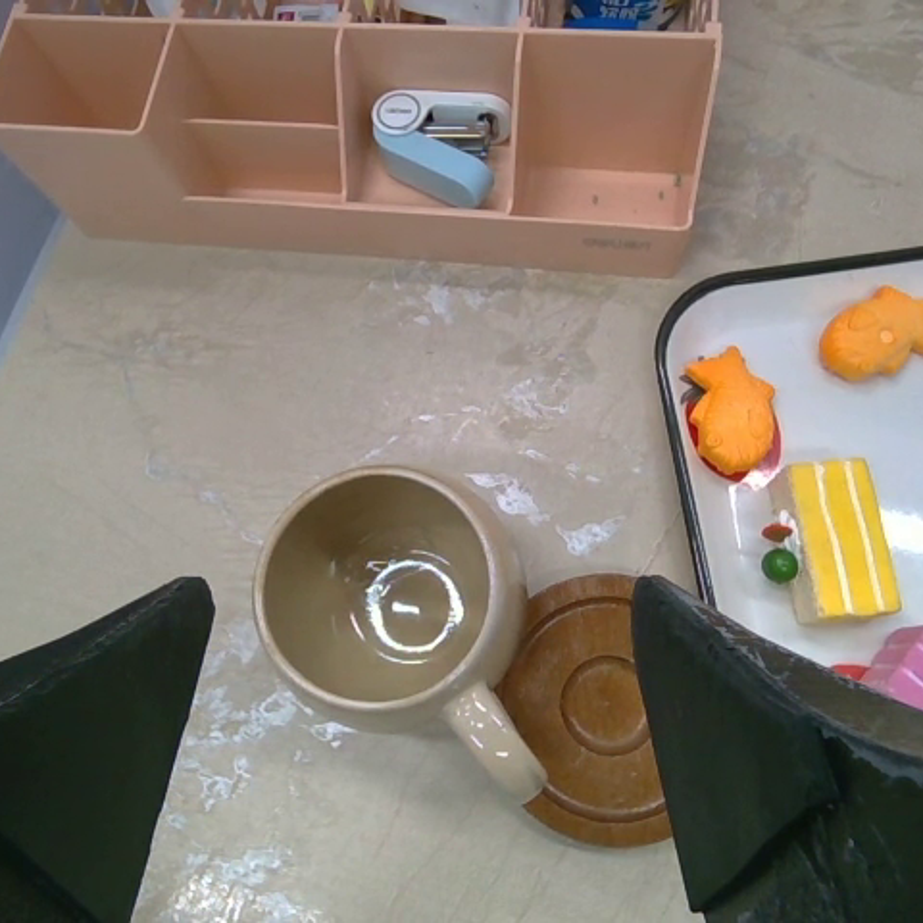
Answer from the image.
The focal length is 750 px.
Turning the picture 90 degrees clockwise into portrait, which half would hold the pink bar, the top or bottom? bottom
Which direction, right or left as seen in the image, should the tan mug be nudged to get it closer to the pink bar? right
